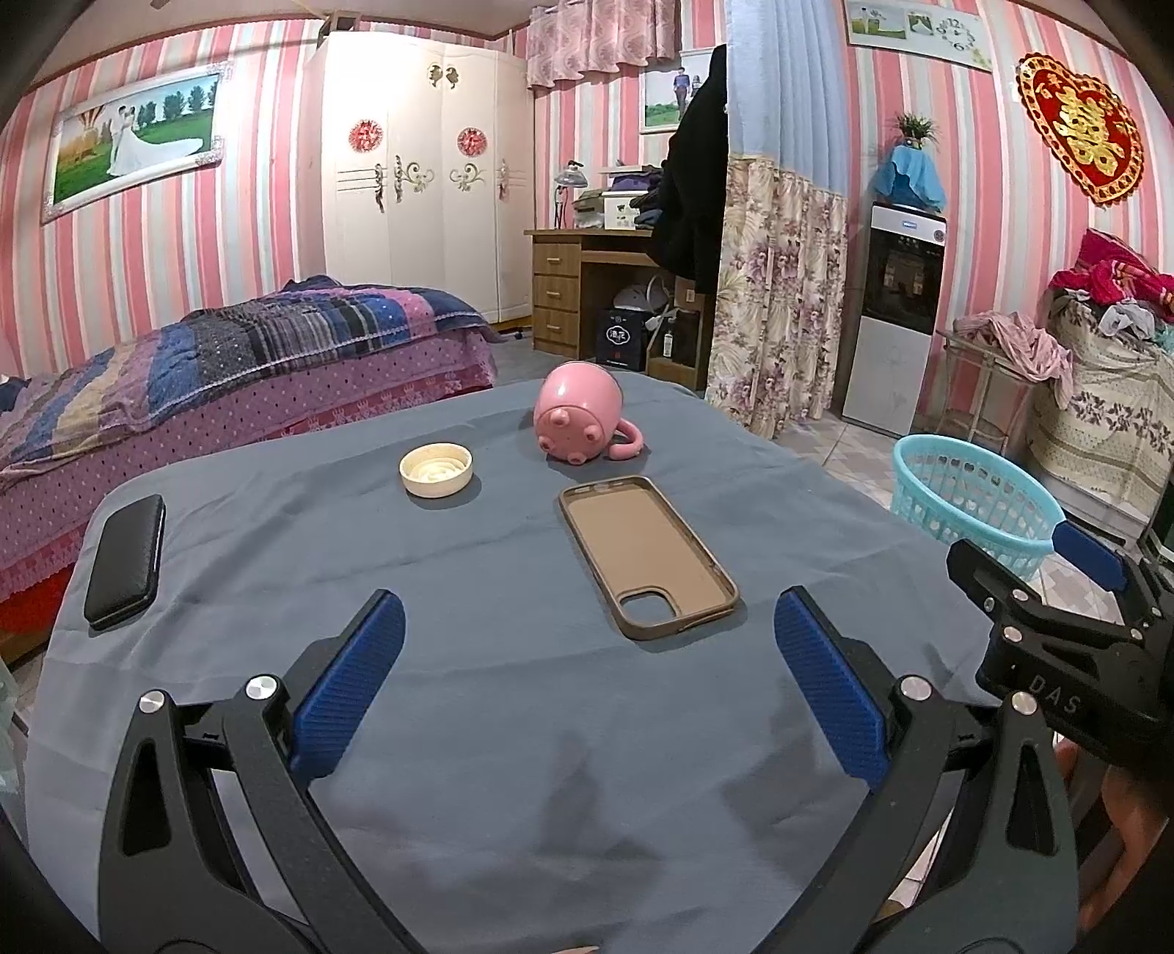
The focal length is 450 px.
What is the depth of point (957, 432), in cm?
153.7
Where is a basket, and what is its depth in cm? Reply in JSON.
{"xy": [955, 488], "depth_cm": 46.9}
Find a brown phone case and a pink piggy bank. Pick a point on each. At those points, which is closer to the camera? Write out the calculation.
Brown phone case: pixel (633, 538), depth ≈ 30.6 cm
Pink piggy bank: pixel (580, 398), depth ≈ 37.8 cm
Comparison: 30.6 < 37.8
Answer: brown phone case
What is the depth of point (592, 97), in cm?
226.5
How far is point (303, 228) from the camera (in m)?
2.16
